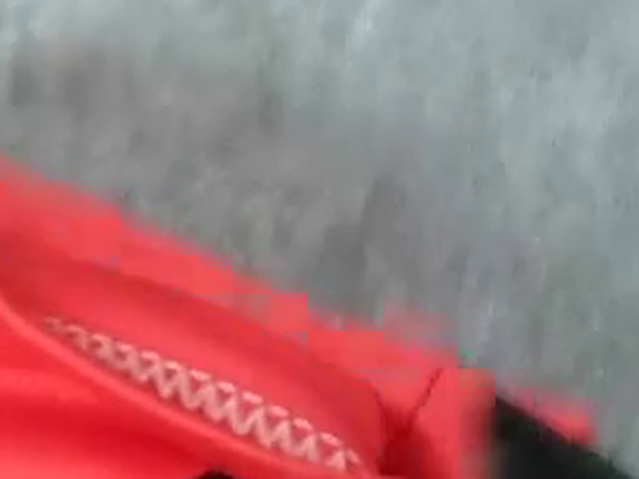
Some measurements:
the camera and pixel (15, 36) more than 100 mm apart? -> Yes.
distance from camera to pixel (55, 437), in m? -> Roughly 0.143 m from the viewpoint.
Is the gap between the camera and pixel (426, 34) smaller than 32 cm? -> Yes.
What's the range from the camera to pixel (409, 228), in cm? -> 15.6 cm, roughly.
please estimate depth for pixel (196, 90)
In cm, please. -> The camera is 15.9 cm from pixel (196, 90).
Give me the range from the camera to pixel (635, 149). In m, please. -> Looks like 0.152 m.
